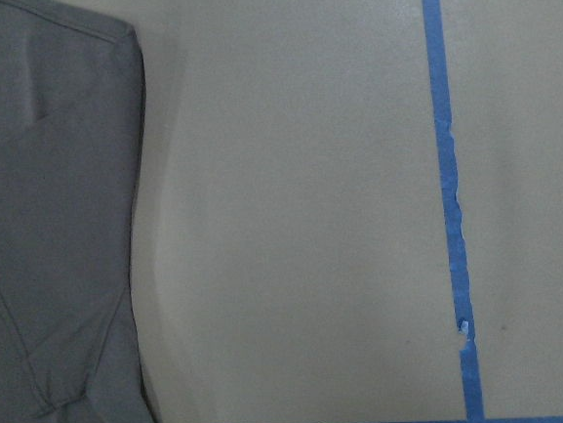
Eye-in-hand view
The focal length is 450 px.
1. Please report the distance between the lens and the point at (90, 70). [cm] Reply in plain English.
The point at (90, 70) sits about 30.7 cm away.
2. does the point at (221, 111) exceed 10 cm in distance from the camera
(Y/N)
Y.
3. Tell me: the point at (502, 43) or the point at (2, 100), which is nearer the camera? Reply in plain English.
The point at (502, 43).
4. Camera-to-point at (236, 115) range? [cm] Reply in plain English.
Estimated at 29.1 cm.
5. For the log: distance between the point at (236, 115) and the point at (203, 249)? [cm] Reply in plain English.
approx 8.9 cm
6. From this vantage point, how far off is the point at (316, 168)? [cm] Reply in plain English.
Its depth is about 28.1 cm.
